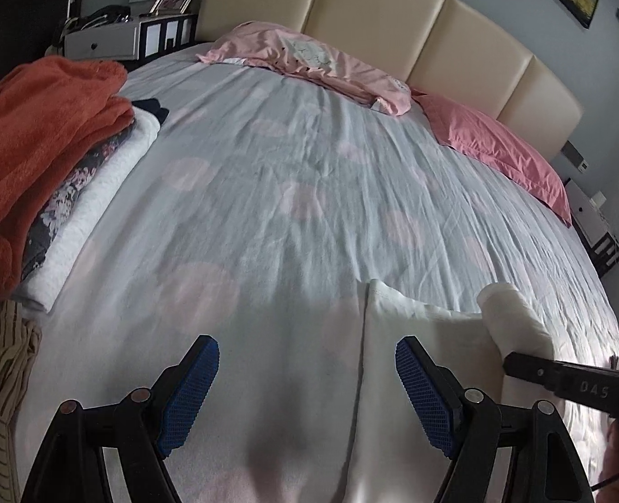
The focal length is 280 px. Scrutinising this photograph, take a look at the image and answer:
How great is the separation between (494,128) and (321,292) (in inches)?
37.57

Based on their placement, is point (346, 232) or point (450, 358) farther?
point (346, 232)

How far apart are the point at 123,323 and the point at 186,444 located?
110 millimetres

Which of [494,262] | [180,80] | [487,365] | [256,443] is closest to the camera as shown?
[256,443]

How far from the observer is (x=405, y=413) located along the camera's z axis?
19.7cm

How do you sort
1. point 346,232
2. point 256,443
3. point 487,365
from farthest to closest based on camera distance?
point 346,232 → point 487,365 → point 256,443

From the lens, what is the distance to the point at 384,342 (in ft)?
0.79

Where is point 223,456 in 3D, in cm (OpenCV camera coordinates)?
(-6.0, 14.3, 14.8)

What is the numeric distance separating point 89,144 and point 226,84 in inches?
17.51

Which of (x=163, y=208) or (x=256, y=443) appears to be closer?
(x=256, y=443)

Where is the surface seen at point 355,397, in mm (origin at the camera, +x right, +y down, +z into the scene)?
(38, 120, 205)

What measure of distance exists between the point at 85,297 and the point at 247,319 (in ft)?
0.51

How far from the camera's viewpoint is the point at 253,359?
20.4cm

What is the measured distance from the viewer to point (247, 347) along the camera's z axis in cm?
20.9

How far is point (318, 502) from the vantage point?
14.0 centimetres

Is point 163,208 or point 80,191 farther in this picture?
point 163,208

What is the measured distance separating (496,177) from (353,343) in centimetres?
78.3

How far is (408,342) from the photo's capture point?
0.349 feet

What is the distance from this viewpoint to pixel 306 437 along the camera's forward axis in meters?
0.17

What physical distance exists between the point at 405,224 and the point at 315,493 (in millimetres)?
345

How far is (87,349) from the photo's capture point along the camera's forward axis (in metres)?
0.16

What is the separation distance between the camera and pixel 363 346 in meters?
0.24

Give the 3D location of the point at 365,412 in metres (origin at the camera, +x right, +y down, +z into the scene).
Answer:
(0.046, 0.130, 0.194)
